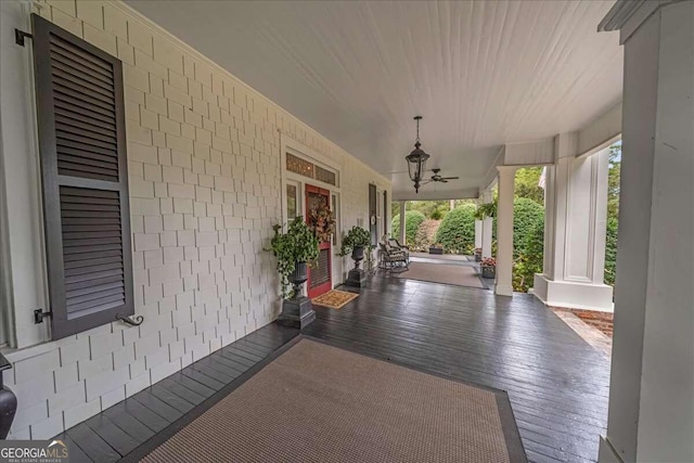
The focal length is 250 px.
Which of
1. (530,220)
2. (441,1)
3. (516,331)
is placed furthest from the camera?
(530,220)

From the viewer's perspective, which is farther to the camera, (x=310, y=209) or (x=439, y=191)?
(x=439, y=191)

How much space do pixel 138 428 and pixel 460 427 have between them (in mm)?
2106

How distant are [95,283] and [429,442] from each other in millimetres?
2366

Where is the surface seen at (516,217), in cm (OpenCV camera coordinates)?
(483, -40, 699)

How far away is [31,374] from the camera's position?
56.3 inches

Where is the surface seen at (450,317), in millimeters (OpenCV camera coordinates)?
(1490, 1233, 3533)

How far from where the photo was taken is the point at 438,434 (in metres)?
1.54

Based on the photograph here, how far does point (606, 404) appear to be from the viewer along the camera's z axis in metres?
1.84

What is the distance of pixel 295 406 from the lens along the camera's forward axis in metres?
1.78

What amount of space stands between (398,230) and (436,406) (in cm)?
1024

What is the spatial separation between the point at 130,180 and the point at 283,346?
206 centimetres

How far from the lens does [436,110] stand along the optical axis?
10.6ft

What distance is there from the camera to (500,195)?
15.1 ft

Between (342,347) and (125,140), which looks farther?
(342,347)

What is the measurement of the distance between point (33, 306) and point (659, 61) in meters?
3.36

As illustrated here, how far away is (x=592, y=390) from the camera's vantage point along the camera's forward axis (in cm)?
199

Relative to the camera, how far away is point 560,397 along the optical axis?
1.92 metres

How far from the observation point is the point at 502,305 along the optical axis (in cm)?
405

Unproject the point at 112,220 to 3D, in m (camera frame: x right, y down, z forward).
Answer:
(-1.64, -0.08, 1.71)

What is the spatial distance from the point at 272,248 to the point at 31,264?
6.49 ft

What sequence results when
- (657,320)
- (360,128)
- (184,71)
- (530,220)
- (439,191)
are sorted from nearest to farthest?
(657,320) < (184,71) < (360,128) < (530,220) < (439,191)

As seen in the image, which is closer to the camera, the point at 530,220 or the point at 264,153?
the point at 264,153
